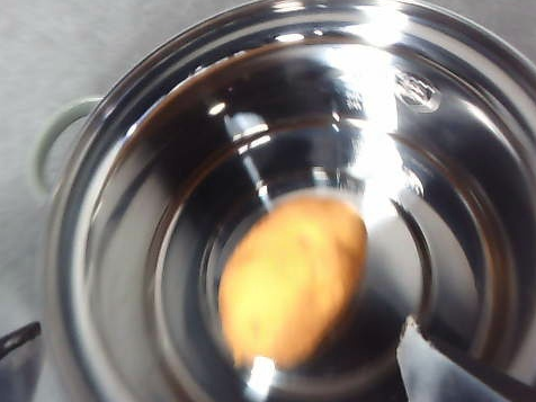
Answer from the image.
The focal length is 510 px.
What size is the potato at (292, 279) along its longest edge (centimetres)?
9.7 centimetres
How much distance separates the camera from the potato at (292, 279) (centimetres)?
23.4 centimetres
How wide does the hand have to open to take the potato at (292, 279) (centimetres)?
6.1 centimetres
